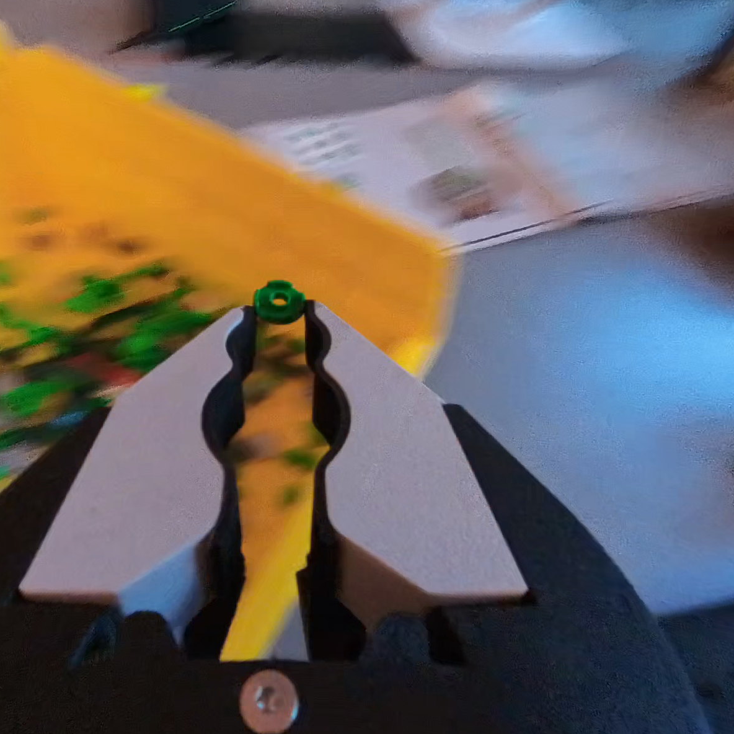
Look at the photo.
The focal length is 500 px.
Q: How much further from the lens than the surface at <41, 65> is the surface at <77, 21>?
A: Behind the surface at <41, 65>, at a greater camera distance, sits the surface at <77, 21>, by 0.191 meters.
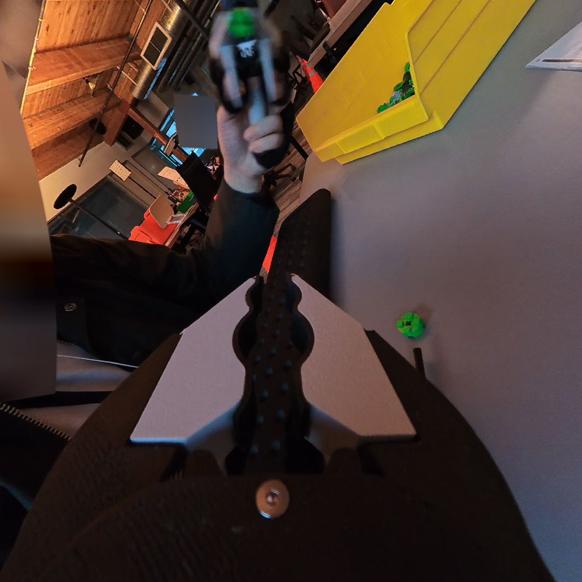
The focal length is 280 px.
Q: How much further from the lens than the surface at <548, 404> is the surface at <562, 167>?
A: Behind the surface at <548, 404>, at a greater camera distance, sits the surface at <562, 167>, by 0.068 meters.
